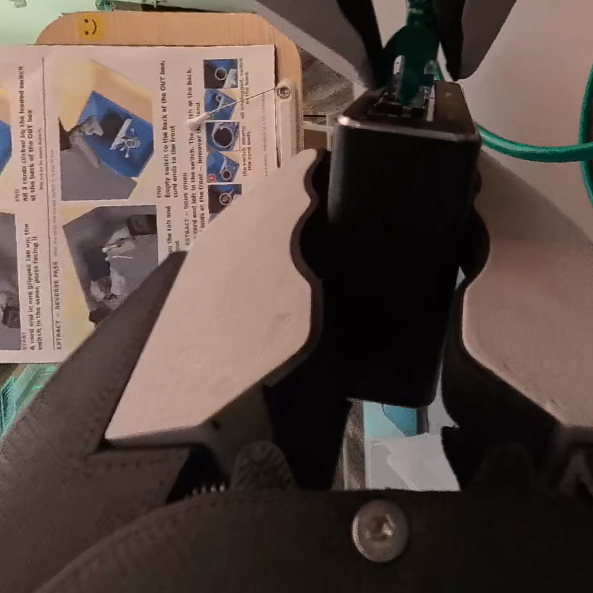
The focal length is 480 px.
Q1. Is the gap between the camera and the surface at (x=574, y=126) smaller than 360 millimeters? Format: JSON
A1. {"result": true}

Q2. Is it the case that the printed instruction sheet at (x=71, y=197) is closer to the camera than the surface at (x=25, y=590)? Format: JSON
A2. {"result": false}

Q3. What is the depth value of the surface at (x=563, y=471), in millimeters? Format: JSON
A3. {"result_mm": 64}

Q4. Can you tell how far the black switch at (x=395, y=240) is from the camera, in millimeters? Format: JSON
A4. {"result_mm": 93}

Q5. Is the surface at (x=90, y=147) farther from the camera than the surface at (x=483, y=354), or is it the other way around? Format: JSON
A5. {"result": "surface at (x=90, y=147)"}

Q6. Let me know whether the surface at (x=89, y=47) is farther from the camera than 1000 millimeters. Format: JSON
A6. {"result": false}

